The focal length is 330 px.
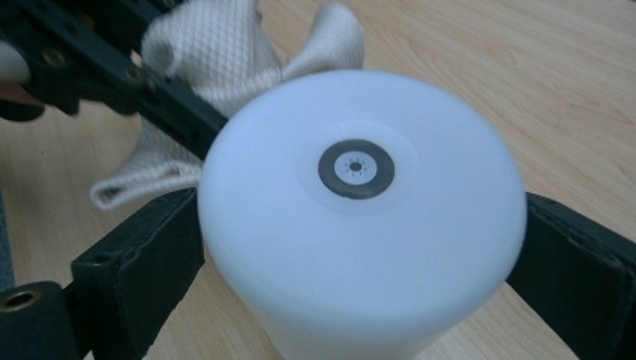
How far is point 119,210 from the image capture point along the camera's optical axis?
0.223 m

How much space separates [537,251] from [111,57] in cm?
14.1

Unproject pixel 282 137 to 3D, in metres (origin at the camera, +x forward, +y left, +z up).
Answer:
(0.077, 0.008, 0.010)

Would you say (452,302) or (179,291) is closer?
(452,302)

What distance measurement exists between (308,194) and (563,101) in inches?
11.43

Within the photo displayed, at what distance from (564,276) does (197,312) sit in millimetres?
171

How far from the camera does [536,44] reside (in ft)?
1.019

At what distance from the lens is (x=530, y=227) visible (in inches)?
2.90

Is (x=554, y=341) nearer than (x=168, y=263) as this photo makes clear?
No

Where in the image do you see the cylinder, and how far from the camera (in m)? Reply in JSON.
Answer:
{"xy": [360, 225], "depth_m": 0.062}

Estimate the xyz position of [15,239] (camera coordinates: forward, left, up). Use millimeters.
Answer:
(214, 199, -39)

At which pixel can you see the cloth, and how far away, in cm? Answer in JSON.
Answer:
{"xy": [225, 51], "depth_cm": 12.3}

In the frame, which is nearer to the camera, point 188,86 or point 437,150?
point 437,150

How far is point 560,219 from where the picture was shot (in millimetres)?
69

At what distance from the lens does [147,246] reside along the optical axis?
0.064m

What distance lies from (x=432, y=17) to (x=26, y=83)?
357 mm

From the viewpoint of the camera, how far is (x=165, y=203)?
0.079 m

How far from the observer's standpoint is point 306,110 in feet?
0.272

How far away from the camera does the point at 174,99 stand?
119 millimetres
